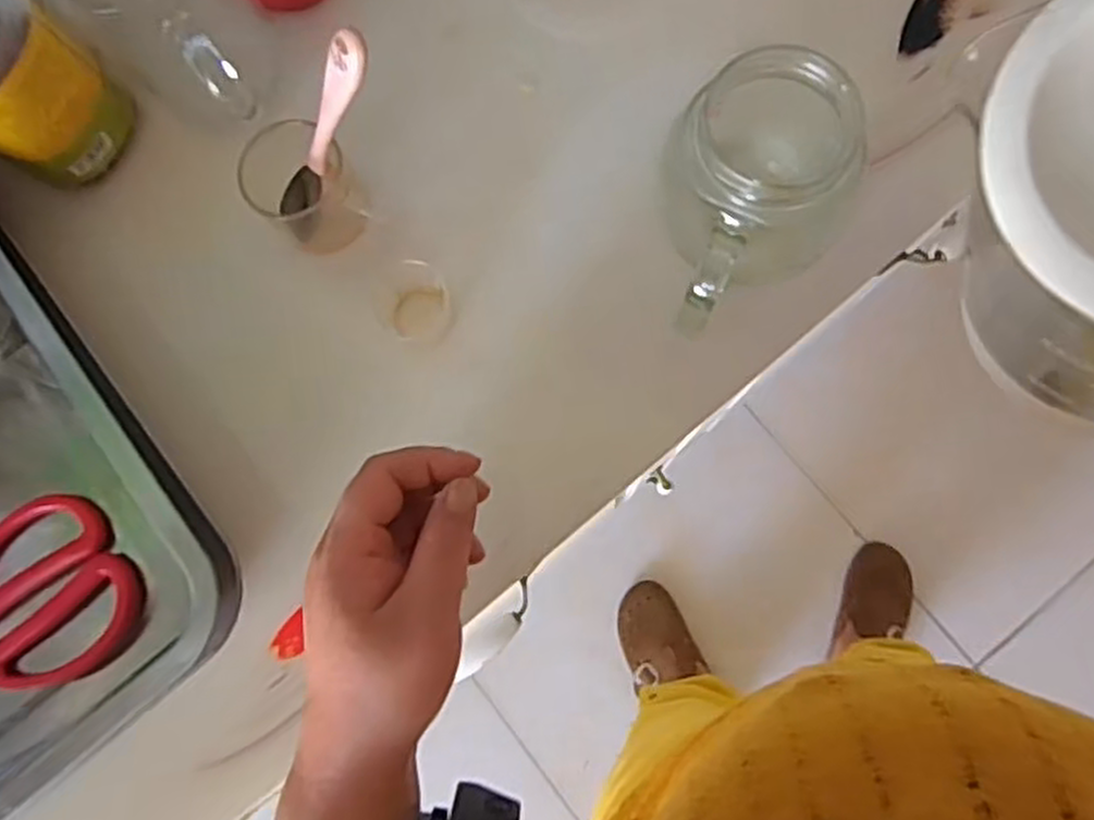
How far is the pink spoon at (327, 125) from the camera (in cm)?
41.5
